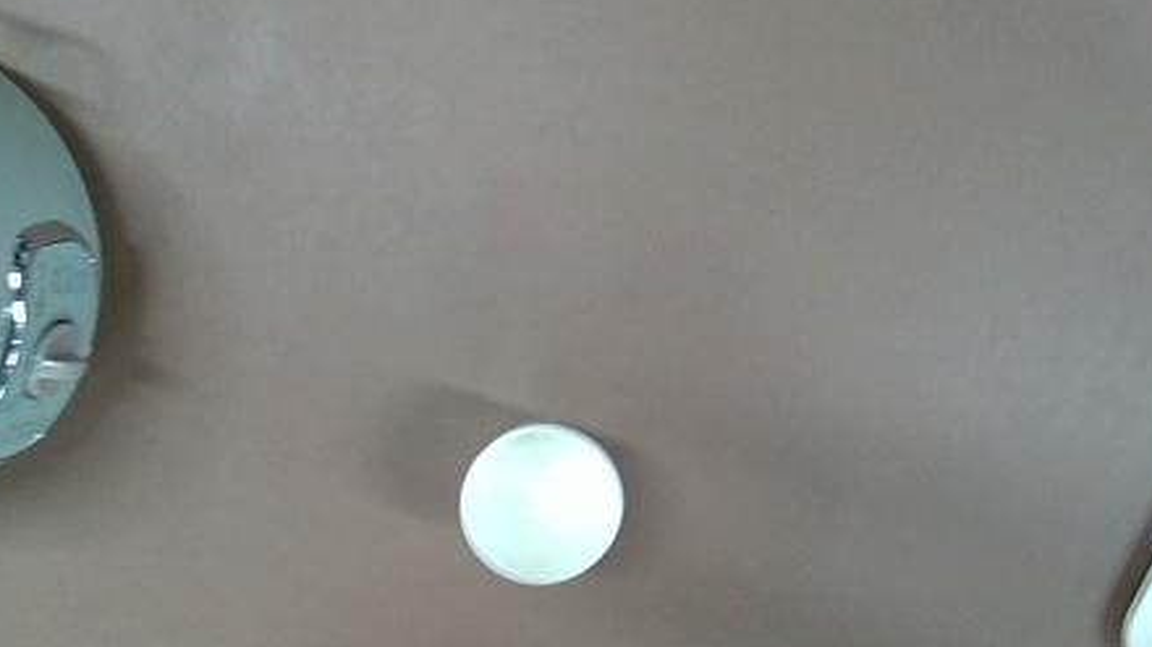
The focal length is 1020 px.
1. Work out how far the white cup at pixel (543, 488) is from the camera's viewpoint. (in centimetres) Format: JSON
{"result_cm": 49.5}
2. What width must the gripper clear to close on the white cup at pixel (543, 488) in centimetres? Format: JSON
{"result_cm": 7.9}
